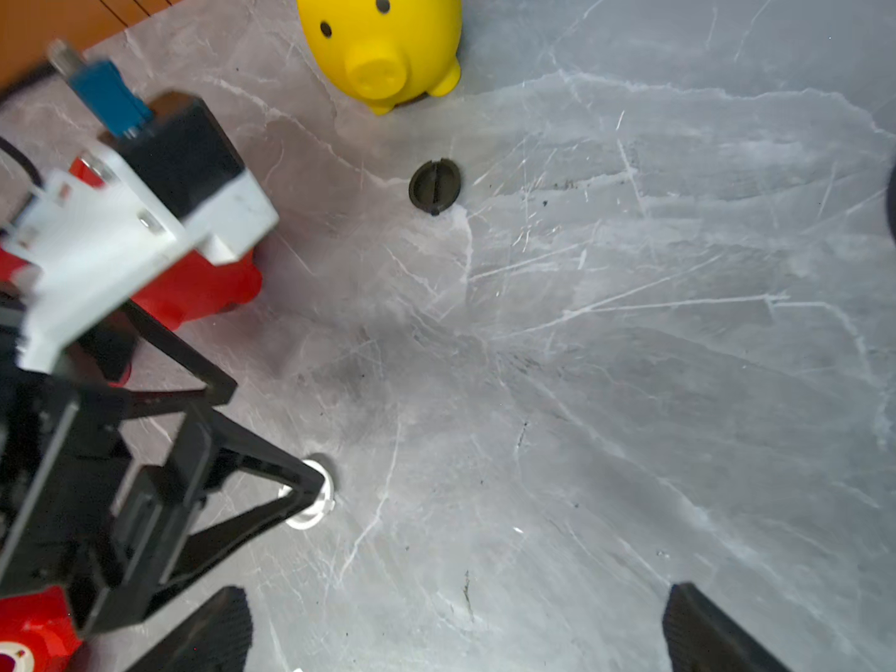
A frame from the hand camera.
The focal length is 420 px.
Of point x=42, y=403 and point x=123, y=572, point x=123, y=572 is lower.
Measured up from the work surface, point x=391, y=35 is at 6.4cm.
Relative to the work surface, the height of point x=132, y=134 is 15.3cm.
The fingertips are 11.9cm off the work surface.
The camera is 21.8cm above the work surface.
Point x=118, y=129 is 15.5cm above the work surface.
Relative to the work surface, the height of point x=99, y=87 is 16.3cm.
